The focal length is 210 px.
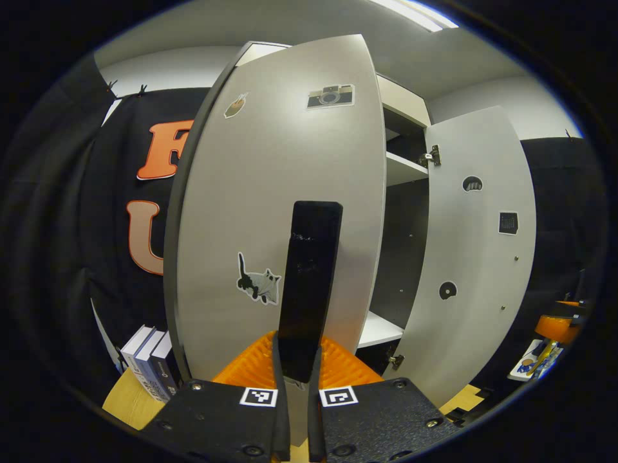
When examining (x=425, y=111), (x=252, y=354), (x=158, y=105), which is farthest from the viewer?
(x=158, y=105)

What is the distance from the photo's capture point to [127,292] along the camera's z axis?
38.4cm

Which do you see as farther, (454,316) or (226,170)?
(454,316)

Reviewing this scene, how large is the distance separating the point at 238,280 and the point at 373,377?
118 millimetres

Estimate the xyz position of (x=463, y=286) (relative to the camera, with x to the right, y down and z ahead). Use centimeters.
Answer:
(20.5, 8.0, 20.5)

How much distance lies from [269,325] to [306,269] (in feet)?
0.229

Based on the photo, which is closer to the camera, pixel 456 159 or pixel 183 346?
pixel 183 346

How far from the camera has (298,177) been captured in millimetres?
136

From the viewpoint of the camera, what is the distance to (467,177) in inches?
8.55

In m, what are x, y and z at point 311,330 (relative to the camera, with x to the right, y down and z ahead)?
(0.002, 0.064, 0.105)

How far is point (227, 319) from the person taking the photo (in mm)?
146

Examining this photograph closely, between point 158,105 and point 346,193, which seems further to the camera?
point 158,105

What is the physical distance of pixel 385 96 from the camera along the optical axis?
9.72 inches

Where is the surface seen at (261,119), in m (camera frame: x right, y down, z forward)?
(-0.039, -0.107, 0.146)

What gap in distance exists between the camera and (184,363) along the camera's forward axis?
15.1 centimetres

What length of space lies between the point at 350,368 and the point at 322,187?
0.403 ft

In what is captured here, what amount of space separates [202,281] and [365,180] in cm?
15.5

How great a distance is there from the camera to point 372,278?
0.117m

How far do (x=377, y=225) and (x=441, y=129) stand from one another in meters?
0.298

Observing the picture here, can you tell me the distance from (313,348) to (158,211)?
516mm

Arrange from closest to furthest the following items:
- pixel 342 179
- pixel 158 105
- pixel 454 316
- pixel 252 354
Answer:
pixel 252 354 → pixel 342 179 → pixel 454 316 → pixel 158 105

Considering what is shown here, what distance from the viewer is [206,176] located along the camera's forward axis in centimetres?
15.7

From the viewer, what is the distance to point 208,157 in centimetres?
15.8
